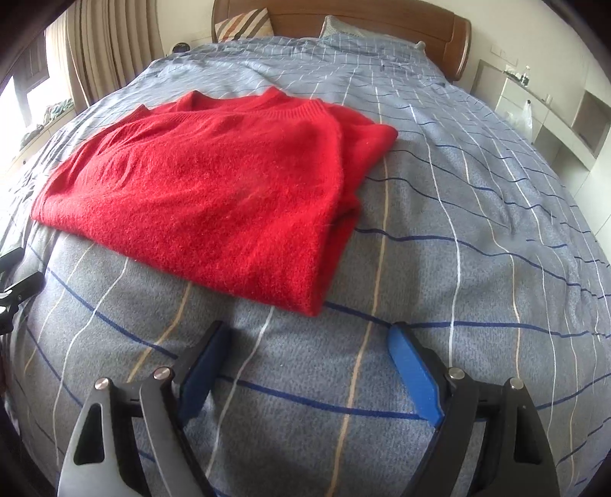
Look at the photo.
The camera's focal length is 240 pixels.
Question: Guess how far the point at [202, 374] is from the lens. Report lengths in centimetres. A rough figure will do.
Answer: 7 cm

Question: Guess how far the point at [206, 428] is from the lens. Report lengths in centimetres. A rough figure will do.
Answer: 7 cm

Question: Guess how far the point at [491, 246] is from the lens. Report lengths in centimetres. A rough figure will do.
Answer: 13 cm

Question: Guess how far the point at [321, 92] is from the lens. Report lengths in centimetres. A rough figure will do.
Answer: 27 cm

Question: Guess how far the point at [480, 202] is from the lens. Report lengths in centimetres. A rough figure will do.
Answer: 16 cm

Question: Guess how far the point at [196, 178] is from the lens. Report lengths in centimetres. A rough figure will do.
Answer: 13 cm

